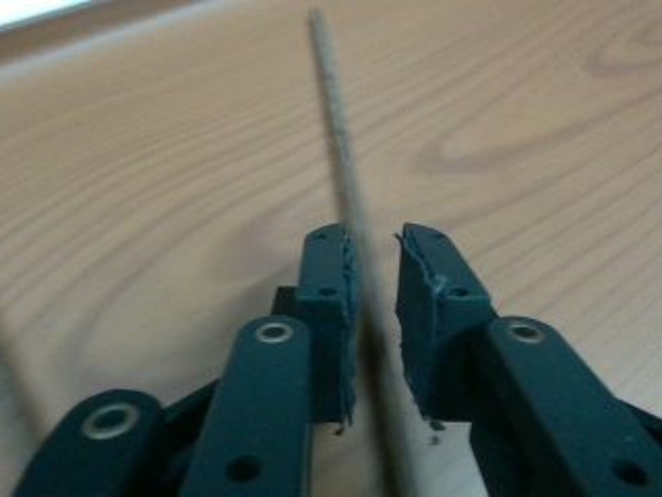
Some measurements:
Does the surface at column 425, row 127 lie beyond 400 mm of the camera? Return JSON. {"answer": false}
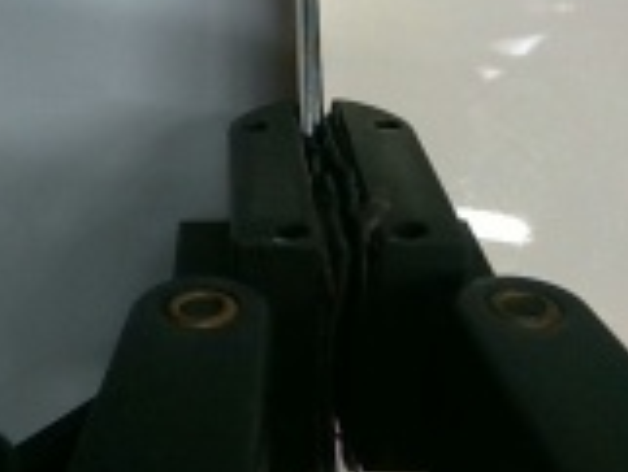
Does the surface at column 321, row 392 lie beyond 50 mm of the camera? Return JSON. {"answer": true}
